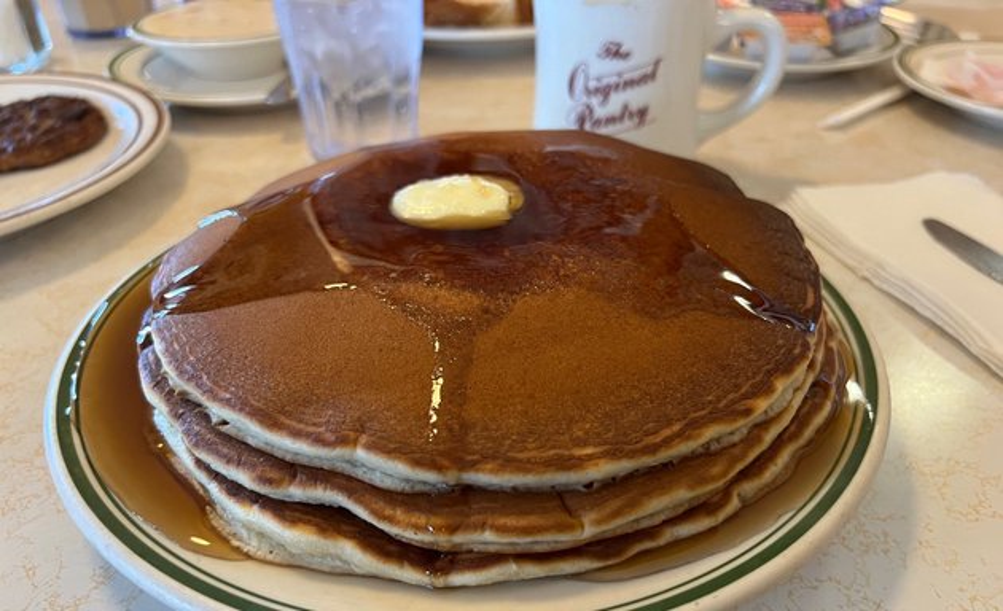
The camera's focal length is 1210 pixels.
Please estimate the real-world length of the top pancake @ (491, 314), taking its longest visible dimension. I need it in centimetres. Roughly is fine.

approximately 20 cm

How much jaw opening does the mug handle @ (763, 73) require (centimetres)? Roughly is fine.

approximately 3 cm

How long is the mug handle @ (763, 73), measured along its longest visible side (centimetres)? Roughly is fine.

approximately 6 cm

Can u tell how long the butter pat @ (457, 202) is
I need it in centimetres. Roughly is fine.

approximately 4 cm

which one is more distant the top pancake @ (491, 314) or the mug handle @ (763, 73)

the mug handle

